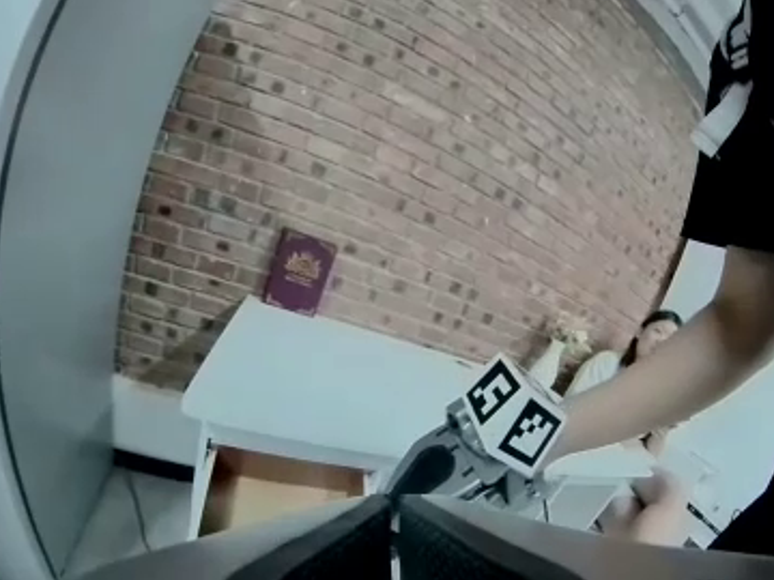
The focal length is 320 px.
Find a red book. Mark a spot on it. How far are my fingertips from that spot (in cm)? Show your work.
Where the fingertips would meet: at (408, 486), depth: about 11.0 cm
Red book: at (302, 265), depth: about 85.4 cm
Ahead = object depth - fingertip depth = 85.4 - 11.0 = 74.4 cm
Right of the fingertips: about -23.5 cm
Down from the fingertips: about -24.9 cm
Distance = sqrt(ahead^2 + right^2 + down^2) = sqrt(74.4^2 + (-23.5)^2 + (-24.9)^2) = 81.9 cm
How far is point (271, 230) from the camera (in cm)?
83.8
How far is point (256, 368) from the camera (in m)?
0.546
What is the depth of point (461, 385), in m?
0.885
